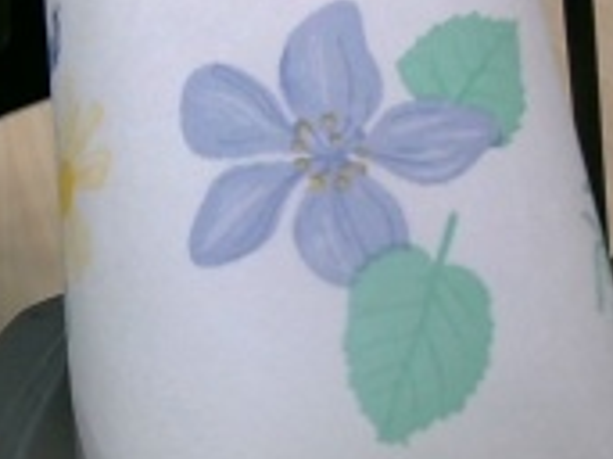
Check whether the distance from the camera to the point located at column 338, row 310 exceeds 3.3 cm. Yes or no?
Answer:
yes
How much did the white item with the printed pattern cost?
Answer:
The photo can't show what it cost, so I can't tell.
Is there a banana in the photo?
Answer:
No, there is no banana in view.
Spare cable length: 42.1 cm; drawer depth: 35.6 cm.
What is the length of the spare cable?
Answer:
The spare cable is 42.1 cm long.
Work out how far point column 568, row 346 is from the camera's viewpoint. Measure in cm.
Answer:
5 cm
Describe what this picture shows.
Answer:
A close view of a white, curved-looking surface, possibly a paper towel roll, printed with a bluish-purple flower, green leaves and part of a yellow flower.
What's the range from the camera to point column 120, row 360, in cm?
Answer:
6 cm
